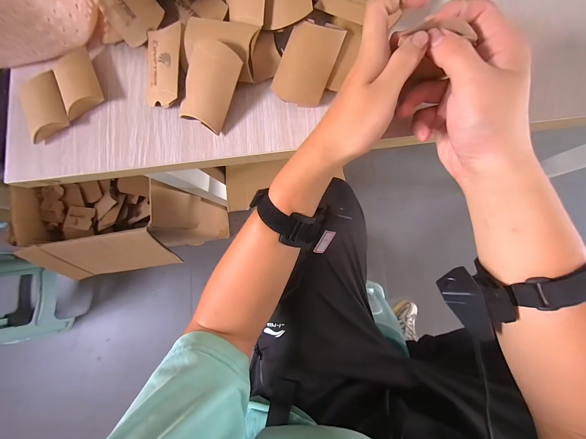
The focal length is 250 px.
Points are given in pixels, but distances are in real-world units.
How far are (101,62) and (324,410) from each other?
548mm

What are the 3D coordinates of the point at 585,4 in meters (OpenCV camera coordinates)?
(0.297, -0.218, 0.251)

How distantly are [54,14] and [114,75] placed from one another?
0.220 feet

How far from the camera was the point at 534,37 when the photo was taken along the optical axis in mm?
257

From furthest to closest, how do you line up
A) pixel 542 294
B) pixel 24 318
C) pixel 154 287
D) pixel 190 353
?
pixel 24 318, pixel 154 287, pixel 190 353, pixel 542 294

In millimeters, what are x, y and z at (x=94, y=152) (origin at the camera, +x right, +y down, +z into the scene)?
(-241, -82, 300)

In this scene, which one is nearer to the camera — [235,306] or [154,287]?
[235,306]

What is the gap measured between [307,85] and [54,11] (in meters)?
0.276

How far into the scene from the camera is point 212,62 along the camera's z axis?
0.856ft

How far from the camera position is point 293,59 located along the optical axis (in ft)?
0.858

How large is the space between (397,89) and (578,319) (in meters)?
0.232

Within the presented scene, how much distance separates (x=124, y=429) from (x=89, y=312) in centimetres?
129.0

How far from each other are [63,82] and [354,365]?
542 mm

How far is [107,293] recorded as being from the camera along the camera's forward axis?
1.155 metres

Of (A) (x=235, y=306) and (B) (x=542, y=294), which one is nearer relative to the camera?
(B) (x=542, y=294)

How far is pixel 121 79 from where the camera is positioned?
0.306m

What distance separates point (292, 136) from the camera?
273mm

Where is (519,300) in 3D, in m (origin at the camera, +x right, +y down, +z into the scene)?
(0.192, 0.068, 0.209)

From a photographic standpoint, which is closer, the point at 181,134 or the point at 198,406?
the point at 198,406

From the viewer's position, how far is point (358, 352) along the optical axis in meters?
0.375

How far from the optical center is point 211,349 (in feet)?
0.829

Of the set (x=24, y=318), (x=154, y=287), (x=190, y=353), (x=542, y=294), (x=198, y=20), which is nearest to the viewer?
(x=542, y=294)

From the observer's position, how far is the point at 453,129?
0.633ft
